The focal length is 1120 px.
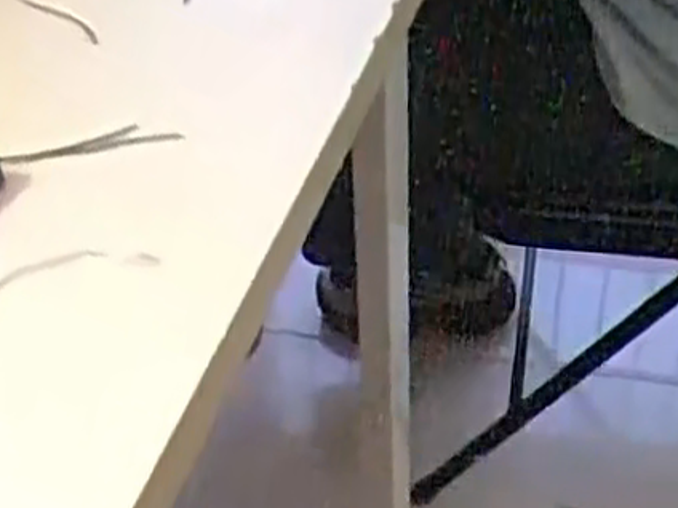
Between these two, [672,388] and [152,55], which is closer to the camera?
[152,55]

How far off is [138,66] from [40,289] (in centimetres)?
18.8

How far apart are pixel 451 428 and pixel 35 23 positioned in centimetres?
84.2

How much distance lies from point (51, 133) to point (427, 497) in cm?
74.0

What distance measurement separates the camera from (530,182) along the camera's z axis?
920 mm

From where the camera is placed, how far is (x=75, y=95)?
0.619 m

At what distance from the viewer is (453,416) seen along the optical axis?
1.314m

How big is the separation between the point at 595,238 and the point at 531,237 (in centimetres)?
5.8

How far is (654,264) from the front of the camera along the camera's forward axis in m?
1.006

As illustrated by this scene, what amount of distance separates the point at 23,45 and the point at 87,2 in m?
0.052

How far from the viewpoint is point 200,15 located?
1.947 feet

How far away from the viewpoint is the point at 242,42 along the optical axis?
592 millimetres

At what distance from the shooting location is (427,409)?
1.314m

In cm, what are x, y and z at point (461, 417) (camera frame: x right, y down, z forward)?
(14.4, 19.3, 131.3)

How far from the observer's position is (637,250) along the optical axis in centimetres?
99.2

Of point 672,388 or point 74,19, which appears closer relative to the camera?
point 74,19

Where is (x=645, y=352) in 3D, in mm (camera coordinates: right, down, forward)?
(382, 125, 1369)

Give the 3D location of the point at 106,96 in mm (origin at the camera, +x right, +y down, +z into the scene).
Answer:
(-118, -82, 607)

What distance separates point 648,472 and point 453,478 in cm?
43.5

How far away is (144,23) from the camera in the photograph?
1.919ft
